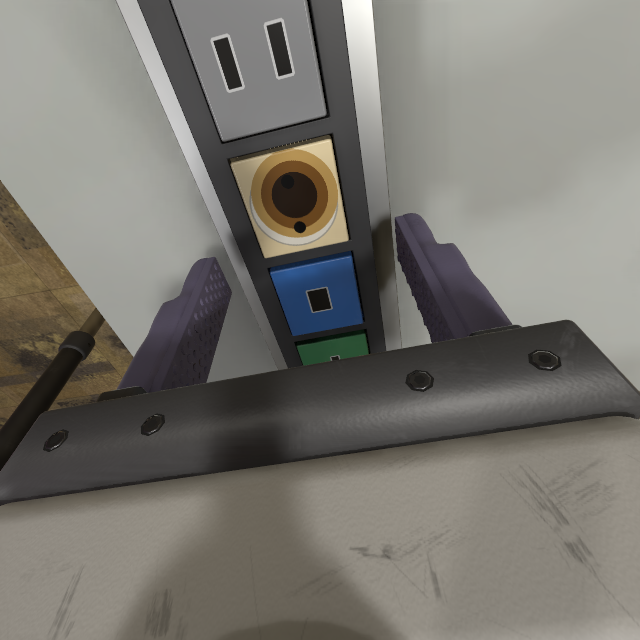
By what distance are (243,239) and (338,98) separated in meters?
0.06

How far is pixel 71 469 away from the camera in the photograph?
6.2 cm

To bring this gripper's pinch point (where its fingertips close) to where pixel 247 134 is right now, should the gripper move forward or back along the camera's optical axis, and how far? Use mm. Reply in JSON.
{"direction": "back", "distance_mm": 30}

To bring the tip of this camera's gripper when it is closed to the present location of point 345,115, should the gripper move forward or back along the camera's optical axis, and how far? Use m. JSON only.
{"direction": "back", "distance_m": 0.031}

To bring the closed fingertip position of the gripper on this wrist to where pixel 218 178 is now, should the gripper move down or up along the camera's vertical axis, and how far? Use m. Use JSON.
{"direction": "up", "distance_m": 0.027}

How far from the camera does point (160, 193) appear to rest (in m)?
0.18

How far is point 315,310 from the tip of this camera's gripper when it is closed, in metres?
0.03

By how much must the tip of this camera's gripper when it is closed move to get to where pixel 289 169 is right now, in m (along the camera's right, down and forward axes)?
(-0.006, -0.028, -0.022)

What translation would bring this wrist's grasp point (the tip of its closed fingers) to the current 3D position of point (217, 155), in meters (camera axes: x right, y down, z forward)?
(-0.032, -0.033, -0.024)

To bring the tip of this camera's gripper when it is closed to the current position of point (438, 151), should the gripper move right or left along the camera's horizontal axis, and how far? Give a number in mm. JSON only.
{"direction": "right", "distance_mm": 65}

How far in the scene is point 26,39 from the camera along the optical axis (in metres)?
0.14

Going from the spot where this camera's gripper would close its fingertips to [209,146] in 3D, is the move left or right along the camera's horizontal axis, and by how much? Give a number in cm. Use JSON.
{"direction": "left", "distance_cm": 3.5}

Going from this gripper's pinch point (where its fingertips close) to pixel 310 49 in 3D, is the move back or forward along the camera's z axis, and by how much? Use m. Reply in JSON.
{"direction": "back", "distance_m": 0.045}

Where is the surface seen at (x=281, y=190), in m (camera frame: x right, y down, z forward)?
(-0.015, -0.050, 0.133)

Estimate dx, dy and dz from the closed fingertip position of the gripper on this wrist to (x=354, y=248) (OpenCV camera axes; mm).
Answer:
(21, -4, 2)

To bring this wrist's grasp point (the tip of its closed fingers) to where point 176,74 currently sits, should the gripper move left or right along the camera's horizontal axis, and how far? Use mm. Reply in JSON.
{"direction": "left", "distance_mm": 41}

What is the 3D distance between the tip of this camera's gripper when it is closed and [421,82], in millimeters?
95

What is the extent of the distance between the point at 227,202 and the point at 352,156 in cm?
5.2

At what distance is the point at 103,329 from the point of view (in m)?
1.19

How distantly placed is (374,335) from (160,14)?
0.496 ft
